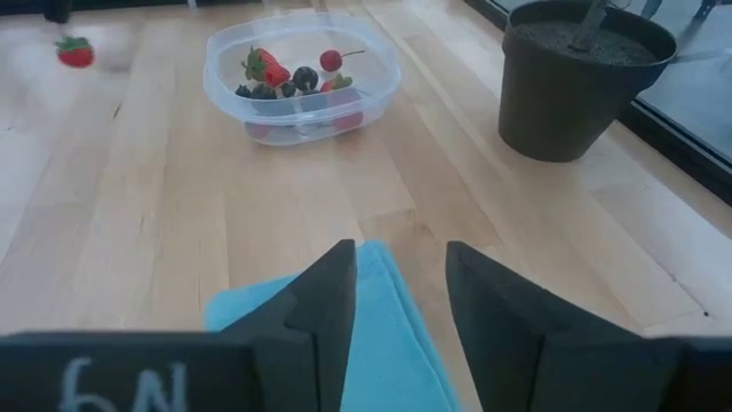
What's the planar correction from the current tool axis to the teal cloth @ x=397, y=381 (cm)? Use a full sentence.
To center the teal cloth @ x=397, y=381 on the tool axis, the gripper moves 0.3 centimeters right and 8.1 centimeters down.
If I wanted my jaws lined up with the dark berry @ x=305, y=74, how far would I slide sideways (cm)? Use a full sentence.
To line the gripper up with the dark berry @ x=305, y=74, it needs to move 7.2 centimeters left.
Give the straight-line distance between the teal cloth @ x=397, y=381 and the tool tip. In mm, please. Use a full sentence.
The straight-line distance between the gripper tips and the teal cloth @ x=397, y=381 is 90 millimeters.
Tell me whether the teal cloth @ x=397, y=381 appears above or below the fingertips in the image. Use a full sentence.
In the image, the teal cloth @ x=397, y=381 is below the fingertips.
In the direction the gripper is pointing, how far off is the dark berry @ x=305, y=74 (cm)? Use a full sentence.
The forward distance from the fingertips along the tool axis to the dark berry @ x=305, y=74 is 29.1 centimeters.
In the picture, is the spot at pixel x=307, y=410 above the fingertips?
No.
